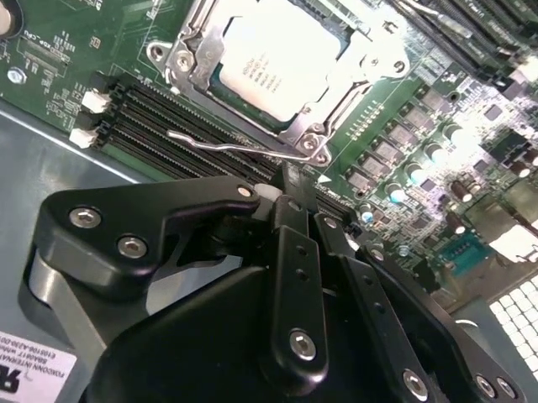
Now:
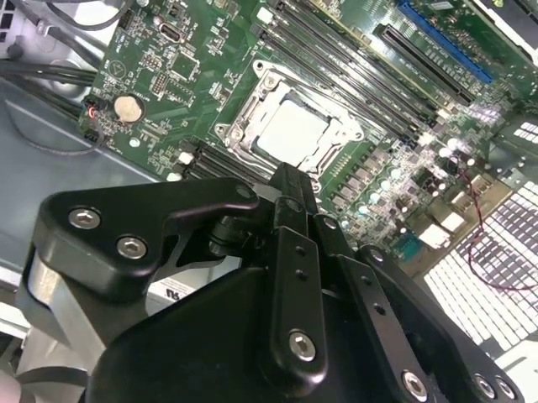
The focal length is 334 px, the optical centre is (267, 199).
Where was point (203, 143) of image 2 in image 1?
[131, 78]
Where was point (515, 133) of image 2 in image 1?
out of view
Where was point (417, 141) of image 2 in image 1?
[511, 76]
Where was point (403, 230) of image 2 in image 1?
[460, 229]
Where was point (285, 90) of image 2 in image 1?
out of view
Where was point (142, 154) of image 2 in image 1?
[33, 97]
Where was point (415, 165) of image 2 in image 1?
[493, 124]
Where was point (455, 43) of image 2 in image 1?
out of view
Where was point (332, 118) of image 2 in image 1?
[355, 32]
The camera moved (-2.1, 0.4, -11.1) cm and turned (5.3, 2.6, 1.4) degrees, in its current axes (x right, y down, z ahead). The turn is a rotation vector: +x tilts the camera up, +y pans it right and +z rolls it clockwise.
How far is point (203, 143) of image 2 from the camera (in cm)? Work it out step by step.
Same point in image 1: (131, 78)
Lens distortion: small
Corrected for the turn = (131, 78) rotated by (-5.3, -2.6, -1.4) degrees = (115, 113)
Disparity in x = 115 - 203 = -88 px
Pixels from centre = 115 - 267 = -152 px
Depth = (focal length * move right - pixels from centre * move ahead) / disparity = (334 * (-2.1) - (-152) * (-11.1)) / (-88) = (-701.4 - 1687.2) / (-88) = -2388.6 / (-88) = 27.1 cm
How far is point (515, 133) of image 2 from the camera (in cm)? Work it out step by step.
Same point in image 1: out of view, so can't triangulate
Depth by eye ~ 25.8 cm
